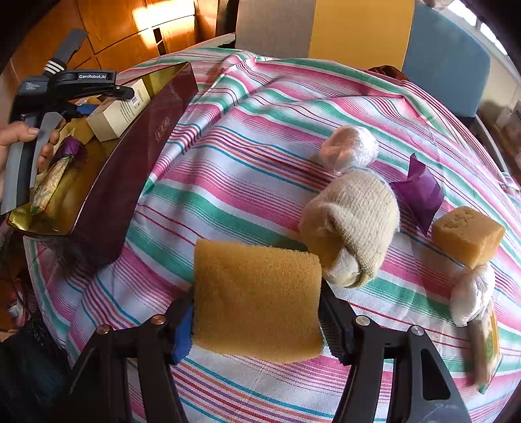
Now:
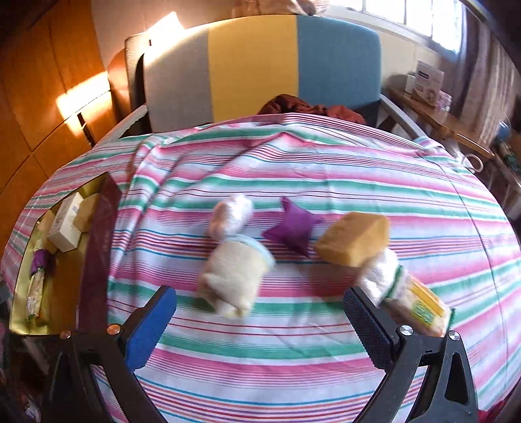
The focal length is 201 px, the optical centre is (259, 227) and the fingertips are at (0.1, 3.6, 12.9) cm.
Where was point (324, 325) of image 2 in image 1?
[419, 326]
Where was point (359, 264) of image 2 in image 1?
[474, 266]
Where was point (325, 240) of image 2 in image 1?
[448, 224]
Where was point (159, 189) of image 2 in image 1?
[250, 96]
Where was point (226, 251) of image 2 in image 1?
[361, 182]
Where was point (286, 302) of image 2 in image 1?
[394, 283]
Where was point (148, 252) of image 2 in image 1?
[224, 154]
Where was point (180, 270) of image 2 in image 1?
[269, 191]
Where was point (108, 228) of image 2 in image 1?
[170, 119]
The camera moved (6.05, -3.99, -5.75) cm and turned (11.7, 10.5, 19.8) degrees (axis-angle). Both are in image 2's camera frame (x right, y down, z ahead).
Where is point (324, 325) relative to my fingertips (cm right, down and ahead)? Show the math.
In image 1: (419, 326)
Lens distortion: too large to triangulate
Depth by eye: about 16.6 cm
Right of the camera: about 6.1 cm
Down from the camera: about 9.2 cm
Offset = (right, down, depth) - fingertips = (6.1, 9.2, 16.6) - (0.1, 3.6, 12.9) = (6.0, 5.6, 3.7) cm
Between the fingers? no
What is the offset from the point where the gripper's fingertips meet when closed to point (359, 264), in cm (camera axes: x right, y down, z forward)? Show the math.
In image 1: (474, 266)
Lens distortion: too large to triangulate
Depth by eye: about 16.8 cm
Right of the camera: about 9.3 cm
Down from the camera: about 3.4 cm
Offset = (right, down, depth) - fingertips = (9.3, 3.4, 16.8) - (0.1, 3.6, 12.9) = (9.2, -0.2, 3.9) cm
Between the fingers? no
